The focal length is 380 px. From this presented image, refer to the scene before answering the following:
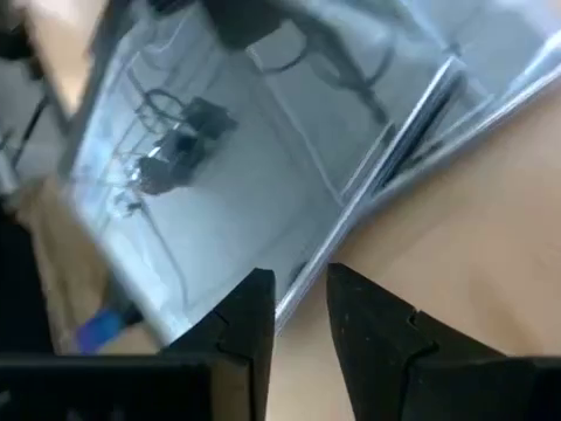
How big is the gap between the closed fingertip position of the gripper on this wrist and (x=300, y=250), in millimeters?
23

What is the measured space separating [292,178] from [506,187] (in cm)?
6.3

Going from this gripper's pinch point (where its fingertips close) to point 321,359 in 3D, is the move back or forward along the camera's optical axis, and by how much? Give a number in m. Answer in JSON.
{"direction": "forward", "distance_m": 0.032}

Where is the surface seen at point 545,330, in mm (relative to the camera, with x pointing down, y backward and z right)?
(32, -104, 71)

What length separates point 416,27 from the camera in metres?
0.111

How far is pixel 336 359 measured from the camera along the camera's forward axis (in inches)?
5.43

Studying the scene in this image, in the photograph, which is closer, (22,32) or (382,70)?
(382,70)

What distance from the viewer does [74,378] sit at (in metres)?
0.034

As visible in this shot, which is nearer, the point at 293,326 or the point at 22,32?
the point at 293,326

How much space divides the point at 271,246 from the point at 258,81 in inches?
2.33

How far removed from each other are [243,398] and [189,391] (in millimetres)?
19

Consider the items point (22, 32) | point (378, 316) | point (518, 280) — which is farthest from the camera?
point (22, 32)

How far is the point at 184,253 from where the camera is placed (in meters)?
0.157

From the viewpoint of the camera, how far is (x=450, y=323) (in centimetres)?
11.7

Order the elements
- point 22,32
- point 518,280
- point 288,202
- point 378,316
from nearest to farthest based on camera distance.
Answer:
point 378,316, point 518,280, point 288,202, point 22,32

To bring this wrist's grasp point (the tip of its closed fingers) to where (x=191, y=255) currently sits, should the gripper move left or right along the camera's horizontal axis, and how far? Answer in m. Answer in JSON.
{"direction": "left", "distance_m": 0.043}

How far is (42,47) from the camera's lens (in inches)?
10.21

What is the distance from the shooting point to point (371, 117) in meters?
0.114

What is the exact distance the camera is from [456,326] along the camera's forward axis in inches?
4.56

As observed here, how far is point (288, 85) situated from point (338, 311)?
7.7 cm

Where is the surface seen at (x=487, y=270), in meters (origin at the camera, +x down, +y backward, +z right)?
(0.017, -0.111, 0.060)

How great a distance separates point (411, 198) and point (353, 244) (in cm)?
2.6

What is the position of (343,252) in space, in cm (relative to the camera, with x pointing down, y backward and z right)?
(1.5, -13.8, 2.2)

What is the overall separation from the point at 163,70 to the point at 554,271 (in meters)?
0.156

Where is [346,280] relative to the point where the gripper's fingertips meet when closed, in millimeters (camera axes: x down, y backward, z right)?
(-3, 17, 10)

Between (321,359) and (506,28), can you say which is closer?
(506,28)

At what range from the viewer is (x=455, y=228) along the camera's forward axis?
0.116 metres
